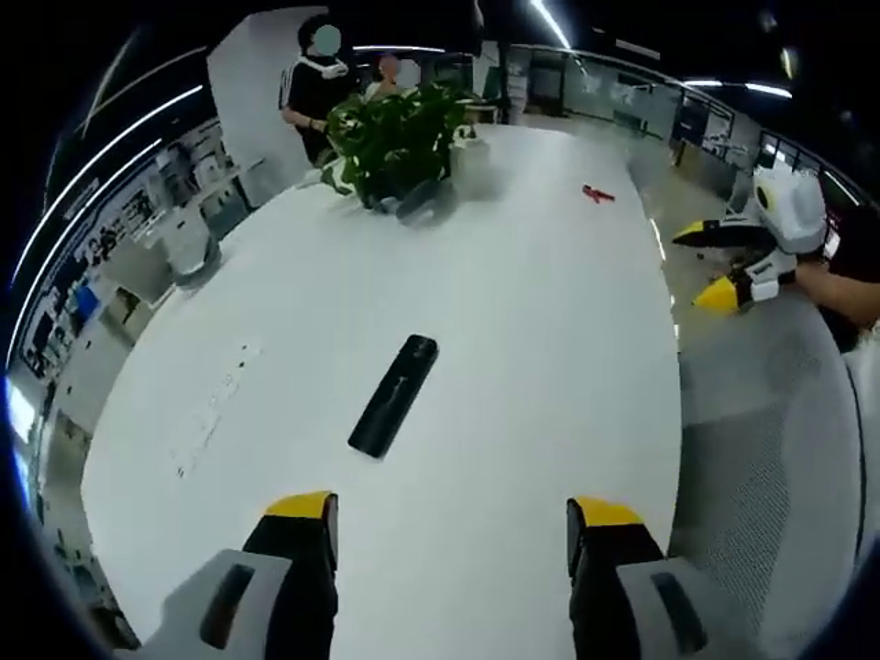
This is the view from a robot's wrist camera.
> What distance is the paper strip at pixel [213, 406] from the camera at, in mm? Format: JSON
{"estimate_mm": 319}
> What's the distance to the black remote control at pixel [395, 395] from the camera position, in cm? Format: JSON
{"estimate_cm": 30.6}
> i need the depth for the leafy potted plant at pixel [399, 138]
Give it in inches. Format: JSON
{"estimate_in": 18.2}
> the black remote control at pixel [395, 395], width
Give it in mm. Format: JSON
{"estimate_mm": 41}
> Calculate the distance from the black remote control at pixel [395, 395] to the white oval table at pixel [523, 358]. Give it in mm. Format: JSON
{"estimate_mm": 152}
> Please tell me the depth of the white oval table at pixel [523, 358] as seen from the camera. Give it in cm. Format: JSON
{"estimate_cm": 33.5}
